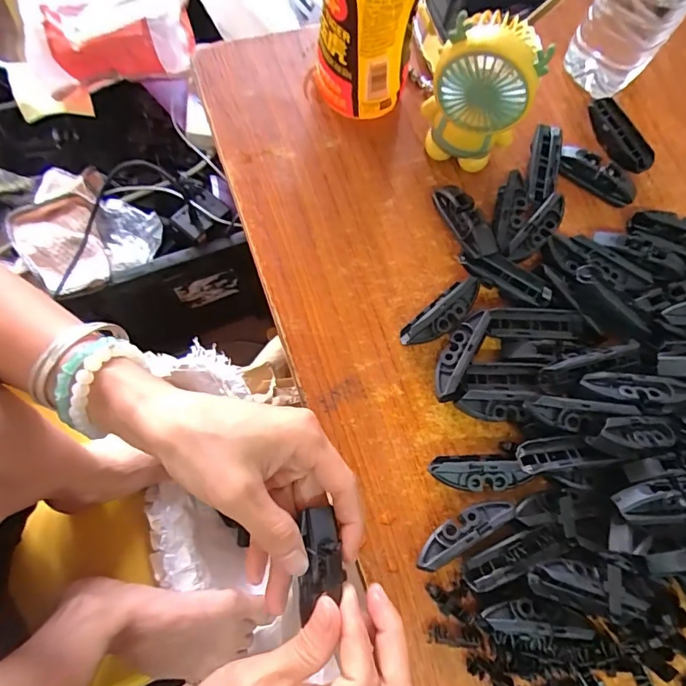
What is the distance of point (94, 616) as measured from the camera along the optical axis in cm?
37.4

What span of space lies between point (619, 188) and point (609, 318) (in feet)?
0.390

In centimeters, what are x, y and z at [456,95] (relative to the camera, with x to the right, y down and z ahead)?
(7.7, -16.6, 31.8)

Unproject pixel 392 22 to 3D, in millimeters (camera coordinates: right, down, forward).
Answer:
(34, -211, 318)

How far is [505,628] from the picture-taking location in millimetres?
262

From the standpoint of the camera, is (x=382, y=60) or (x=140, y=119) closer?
(x=382, y=60)

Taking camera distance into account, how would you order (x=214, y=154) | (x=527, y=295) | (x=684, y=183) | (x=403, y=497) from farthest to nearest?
(x=214, y=154)
(x=684, y=183)
(x=527, y=295)
(x=403, y=497)

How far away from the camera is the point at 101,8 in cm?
65.4

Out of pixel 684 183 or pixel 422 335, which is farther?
pixel 684 183

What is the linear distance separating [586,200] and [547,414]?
7.75 inches

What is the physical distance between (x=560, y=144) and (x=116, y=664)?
0.592 meters

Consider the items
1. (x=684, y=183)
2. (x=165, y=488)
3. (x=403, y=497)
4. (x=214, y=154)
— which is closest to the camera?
(x=403, y=497)

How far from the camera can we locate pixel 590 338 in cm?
32.8

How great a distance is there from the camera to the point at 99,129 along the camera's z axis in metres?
0.780

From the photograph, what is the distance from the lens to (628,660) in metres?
0.275

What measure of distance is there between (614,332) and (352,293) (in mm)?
192

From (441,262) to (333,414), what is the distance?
143 millimetres

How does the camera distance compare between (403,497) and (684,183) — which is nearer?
(403,497)

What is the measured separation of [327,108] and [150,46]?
16.05 inches

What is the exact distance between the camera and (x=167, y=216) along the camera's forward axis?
27.97 inches

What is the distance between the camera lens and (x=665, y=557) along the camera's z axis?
0.868ft

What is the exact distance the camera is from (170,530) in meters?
0.468

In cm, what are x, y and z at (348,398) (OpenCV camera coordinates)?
(0.5, 4.0, 32.3)
